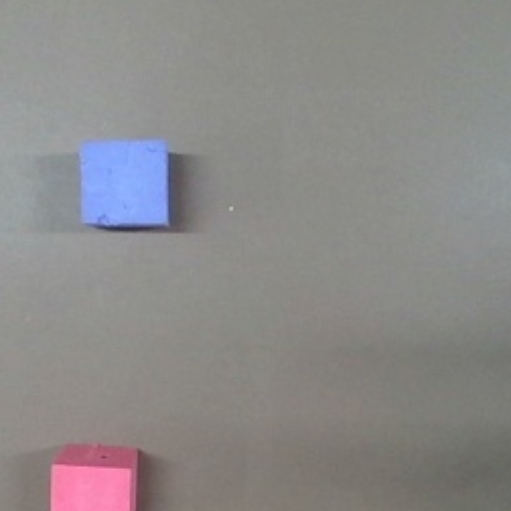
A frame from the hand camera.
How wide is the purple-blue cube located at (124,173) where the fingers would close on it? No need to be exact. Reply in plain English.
Around 6 cm across.

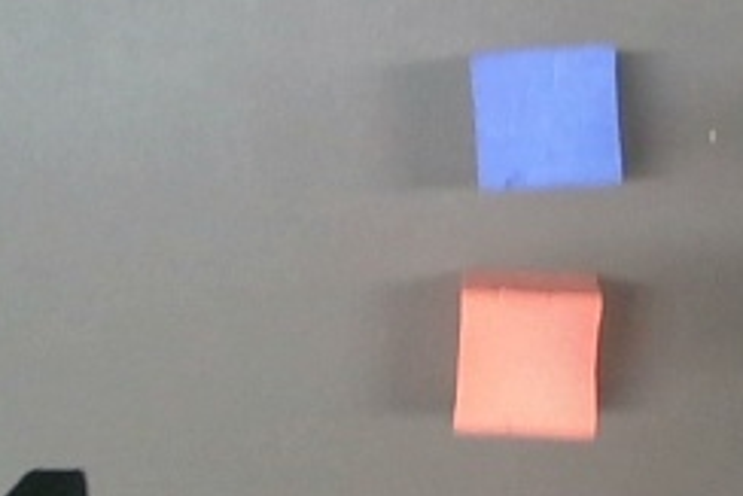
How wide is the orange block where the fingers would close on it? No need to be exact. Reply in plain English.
Around 6 cm across.

